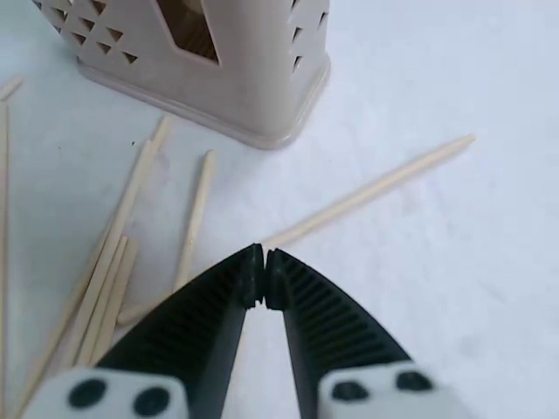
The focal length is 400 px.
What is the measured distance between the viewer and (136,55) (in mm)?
190

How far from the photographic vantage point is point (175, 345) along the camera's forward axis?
9.0 cm

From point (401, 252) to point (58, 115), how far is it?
8.05 inches

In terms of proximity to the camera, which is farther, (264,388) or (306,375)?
(264,388)

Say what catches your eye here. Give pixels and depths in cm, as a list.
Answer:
- basket (253, 61): 15.5 cm
- lone chopstick (376, 188): 20.2 cm

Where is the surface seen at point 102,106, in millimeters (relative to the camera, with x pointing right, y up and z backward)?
(-100, 57, -232)

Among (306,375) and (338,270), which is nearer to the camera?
(306,375)

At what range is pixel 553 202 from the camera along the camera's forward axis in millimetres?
193

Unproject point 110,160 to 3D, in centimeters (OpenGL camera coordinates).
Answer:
(-9.0, 2.4, -21.9)

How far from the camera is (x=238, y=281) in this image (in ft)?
0.381

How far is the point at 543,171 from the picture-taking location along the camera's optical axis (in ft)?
0.653

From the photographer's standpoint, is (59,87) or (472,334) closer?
(472,334)

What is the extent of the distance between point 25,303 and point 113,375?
0.148 metres

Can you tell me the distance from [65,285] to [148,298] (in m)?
0.043

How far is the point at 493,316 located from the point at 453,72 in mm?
132

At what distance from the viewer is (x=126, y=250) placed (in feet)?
0.654

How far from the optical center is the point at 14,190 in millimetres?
216

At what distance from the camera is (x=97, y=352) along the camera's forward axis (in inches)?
7.18
